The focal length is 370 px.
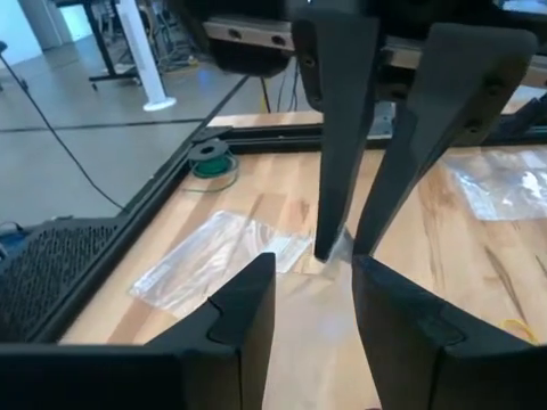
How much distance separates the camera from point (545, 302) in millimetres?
318

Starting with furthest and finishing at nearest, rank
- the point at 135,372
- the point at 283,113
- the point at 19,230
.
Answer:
1. the point at 19,230
2. the point at 283,113
3. the point at 135,372

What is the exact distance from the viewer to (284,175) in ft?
1.863

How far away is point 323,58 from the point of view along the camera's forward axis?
126 millimetres

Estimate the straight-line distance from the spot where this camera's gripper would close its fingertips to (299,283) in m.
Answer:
0.280

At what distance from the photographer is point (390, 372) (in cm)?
7.7

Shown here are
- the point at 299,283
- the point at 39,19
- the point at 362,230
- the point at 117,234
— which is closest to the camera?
the point at 362,230

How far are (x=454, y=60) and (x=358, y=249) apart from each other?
6.4 cm

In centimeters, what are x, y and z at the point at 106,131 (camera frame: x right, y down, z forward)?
(-140.0, -61.6, 312.9)

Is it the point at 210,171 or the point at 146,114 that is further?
the point at 146,114

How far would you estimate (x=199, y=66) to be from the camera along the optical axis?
442.5cm

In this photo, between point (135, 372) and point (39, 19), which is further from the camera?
point (39, 19)

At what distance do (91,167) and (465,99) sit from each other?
279.1 centimetres

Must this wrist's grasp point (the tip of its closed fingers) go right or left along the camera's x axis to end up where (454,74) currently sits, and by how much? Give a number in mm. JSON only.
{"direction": "right", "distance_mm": 42}

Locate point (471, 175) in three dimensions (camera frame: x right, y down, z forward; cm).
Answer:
(26.7, -3.9, 48.9)

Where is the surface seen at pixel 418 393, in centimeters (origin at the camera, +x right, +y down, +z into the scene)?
(2.6, 3.4, 6.5)

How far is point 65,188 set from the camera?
2.378 meters

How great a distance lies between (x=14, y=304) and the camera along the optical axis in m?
0.646

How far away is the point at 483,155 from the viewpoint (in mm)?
526

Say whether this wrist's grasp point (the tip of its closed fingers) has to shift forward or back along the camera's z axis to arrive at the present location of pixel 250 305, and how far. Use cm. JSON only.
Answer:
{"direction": "back", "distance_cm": 3.8}

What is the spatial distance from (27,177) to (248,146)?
2.595 m

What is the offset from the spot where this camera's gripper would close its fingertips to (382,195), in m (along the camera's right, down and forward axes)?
(0.022, -0.023, 0.007)

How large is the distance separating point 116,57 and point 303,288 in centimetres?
454.0

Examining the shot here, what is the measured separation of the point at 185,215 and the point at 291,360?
0.275m

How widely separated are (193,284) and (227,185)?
0.204m

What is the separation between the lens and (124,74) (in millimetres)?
4059

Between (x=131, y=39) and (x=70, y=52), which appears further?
(x=70, y=52)
